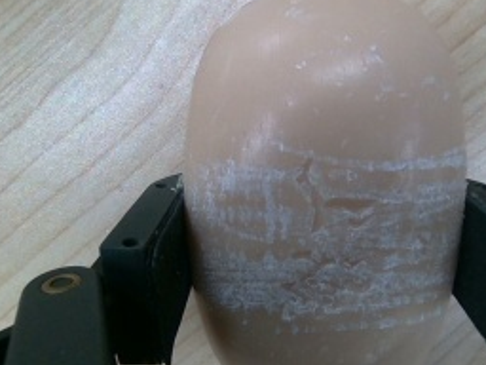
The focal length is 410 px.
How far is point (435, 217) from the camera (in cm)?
7.0
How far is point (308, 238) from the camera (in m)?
0.067
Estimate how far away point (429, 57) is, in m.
0.067
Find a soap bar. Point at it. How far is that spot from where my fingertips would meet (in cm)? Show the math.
Where the fingertips would meet: pixel (312, 205), depth ≈ 11.2 cm
Soap bar: pixel (323, 172), depth ≈ 6.5 cm
Forward = object depth − fingertip depth = 6.5 − 11.2 = -4.7 cm
Right of the fingertips ≈ -0.2 cm
Down from the fingertips ≈ -0.6 cm
Straight-line distance = √(forward² + right² + down²) = √((-4.7)² + (-0.2)² + (-0.6)²) = 4.7 cm
